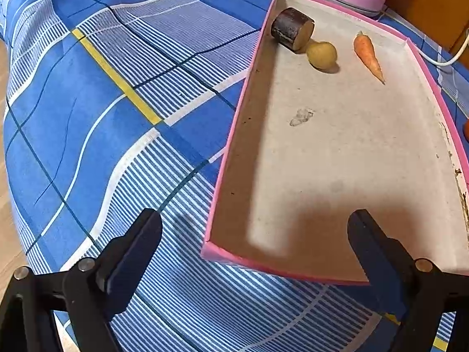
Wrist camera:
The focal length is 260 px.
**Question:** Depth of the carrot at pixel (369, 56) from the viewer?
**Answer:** 9.7 inches

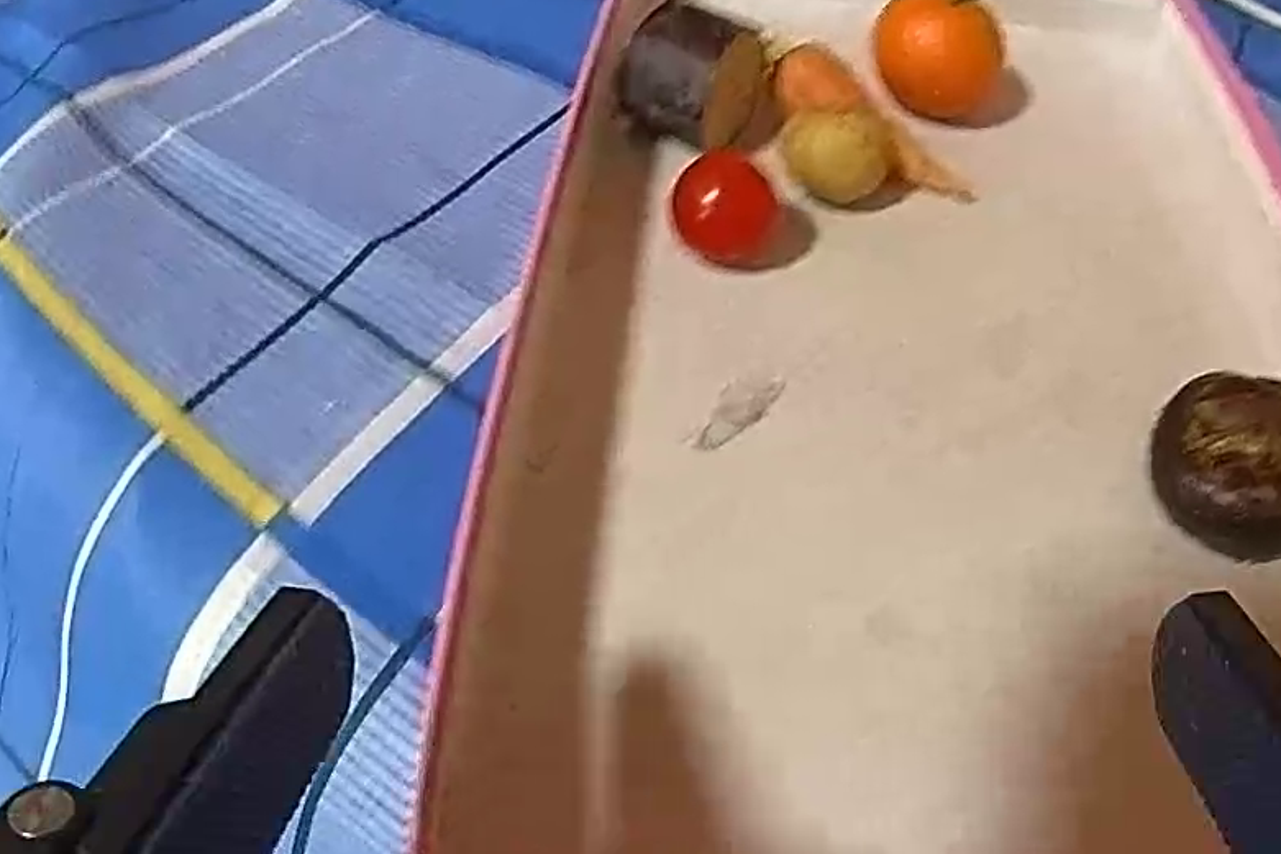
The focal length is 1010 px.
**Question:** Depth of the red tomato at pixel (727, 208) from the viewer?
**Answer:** 9.0 inches

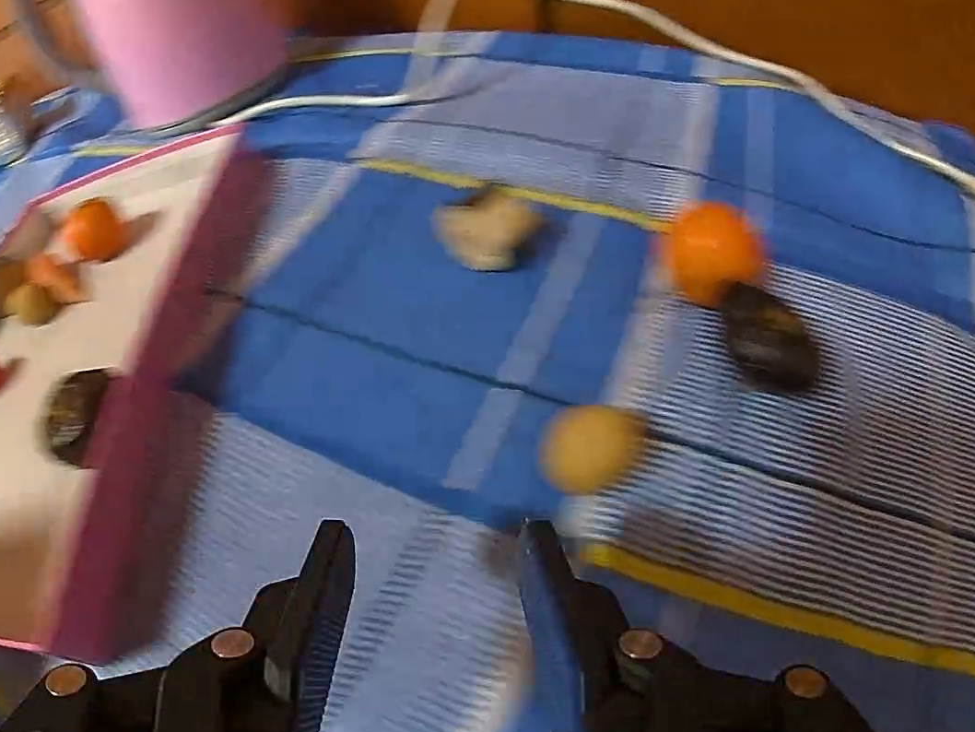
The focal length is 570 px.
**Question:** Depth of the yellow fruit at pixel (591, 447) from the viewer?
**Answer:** 6.3 inches

